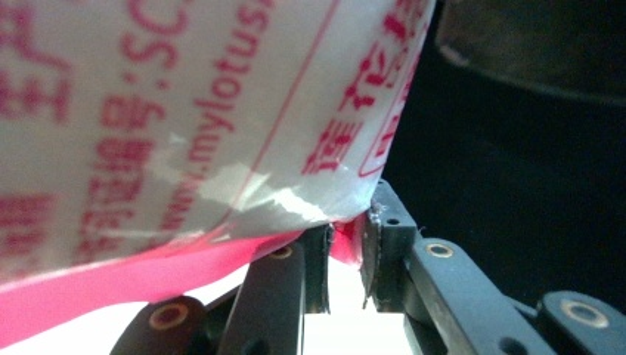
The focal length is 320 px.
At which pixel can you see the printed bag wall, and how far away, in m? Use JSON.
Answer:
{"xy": [183, 111], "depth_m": 0.043}

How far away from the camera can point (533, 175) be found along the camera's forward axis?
0.796ft

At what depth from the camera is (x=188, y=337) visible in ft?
0.181

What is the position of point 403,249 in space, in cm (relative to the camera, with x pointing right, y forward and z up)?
(2.3, 8.1, -1.8)

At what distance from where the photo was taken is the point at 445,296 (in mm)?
61

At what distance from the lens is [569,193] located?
233mm

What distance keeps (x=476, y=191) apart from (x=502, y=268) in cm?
6.9

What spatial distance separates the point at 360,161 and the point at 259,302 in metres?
0.037

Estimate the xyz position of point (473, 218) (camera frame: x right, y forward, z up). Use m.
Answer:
(0.135, 0.270, -0.034)

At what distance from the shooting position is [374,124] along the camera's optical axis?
6.8cm

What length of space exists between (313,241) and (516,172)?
230 millimetres

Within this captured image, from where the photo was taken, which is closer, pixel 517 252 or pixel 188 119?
pixel 188 119

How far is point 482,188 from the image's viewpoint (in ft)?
0.861

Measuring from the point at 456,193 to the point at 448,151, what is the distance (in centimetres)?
3.6

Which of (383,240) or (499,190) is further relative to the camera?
(499,190)

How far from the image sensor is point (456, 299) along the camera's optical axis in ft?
0.198

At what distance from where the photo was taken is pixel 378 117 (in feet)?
0.221

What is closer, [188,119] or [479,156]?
[188,119]
